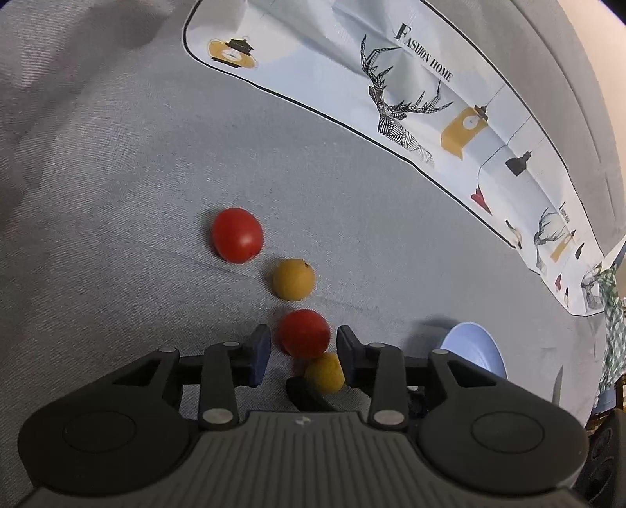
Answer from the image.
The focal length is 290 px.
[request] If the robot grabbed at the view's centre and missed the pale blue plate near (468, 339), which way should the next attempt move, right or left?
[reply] Right.
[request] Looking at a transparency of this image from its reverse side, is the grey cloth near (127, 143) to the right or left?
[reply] Right.
